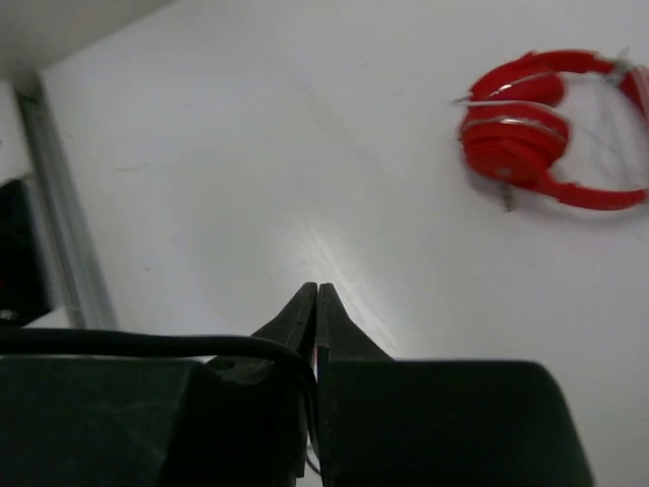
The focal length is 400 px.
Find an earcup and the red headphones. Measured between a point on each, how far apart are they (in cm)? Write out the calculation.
Earcup: pixel (523, 80), depth: about 33.8 cm
Red headphones: pixel (512, 132), depth: about 32.5 cm
Gap across the image: about 5.1 cm
Depth gap = 33.8 - 32.5 = 1.3 cm
Distance = sqrt(gap across the image^2 + depth gap^2) = sqrt(5.1^2 + 1.3^2) = 5.3 cm
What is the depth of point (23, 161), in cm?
49.2
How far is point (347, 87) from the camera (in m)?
0.470
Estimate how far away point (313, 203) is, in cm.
40.9
